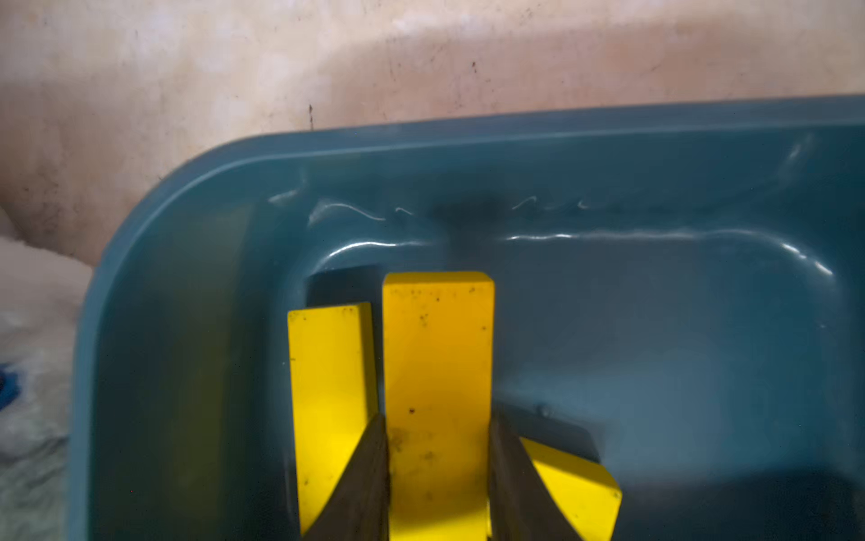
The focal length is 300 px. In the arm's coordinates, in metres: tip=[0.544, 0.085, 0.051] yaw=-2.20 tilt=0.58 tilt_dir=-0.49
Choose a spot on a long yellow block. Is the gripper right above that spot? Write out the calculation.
Long yellow block: pixel (438, 346)
Where the gripper would land: (437, 439)
Offset right in the picture ≈ 0.002 m
Offset up in the picture ≈ 0.029 m
Picture right, in the arm's axes = (cos(yaw), sin(yaw)) = (cos(-2.20), sin(-2.20)) = (-0.589, -0.808)
Picture up, in the arm's axes = (-sin(yaw), cos(yaw)) = (0.808, -0.589)
Move = offset right · picture right + offset up · picture up = 0.002 · (-0.589, -0.808) + 0.029 · (0.808, -0.589) = (0.022, -0.019) m
Goal = tip + move = (0.544, 0.085) + (0.022, -0.019) = (0.566, 0.066) m
Distance to move = √(0.022² + (-0.019)²) = 0.029 m
Lined up (within 0.02 m)? 0.029 ≥ 0.02, so no
